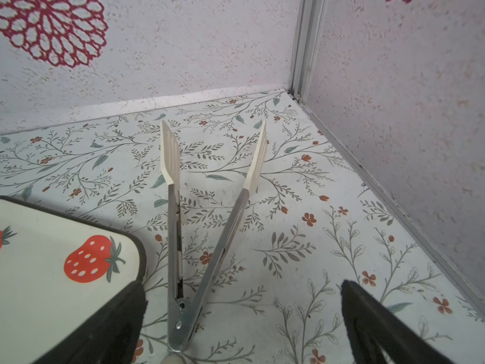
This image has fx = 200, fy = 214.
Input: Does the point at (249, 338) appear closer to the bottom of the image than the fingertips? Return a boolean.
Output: True
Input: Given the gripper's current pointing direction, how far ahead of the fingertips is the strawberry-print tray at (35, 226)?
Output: Around 13.2 centimetres
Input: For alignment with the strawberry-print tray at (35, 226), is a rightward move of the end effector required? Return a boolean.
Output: False
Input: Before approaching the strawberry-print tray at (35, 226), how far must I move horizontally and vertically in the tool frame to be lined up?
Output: 24.8 centimetres left / 7.1 centimetres down
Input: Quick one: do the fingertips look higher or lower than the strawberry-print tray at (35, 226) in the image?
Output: Lower
